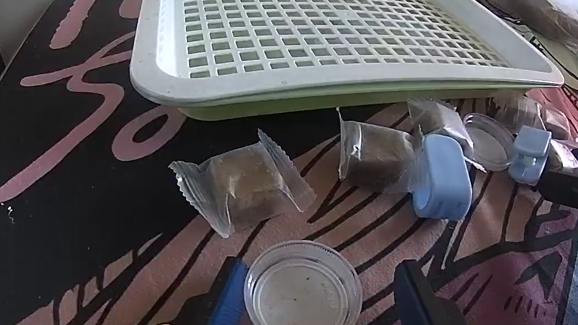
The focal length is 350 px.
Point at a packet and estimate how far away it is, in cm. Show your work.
Position in the image: (241, 187)
Opposite edges: (231, 151), (257, 223)
Span in the image = √((257 - 231)² + (223 - 151)²) = 77 px
Actual span ≈ 3.1 cm
Distance = focal length × actual span / span in the image = 350 × 3.1 / 77 = 14.1 cm
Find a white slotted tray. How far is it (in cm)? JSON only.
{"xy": [260, 23], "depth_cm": 24.0}
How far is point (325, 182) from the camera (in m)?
0.165
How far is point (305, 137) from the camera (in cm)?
18.2
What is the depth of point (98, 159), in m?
0.148
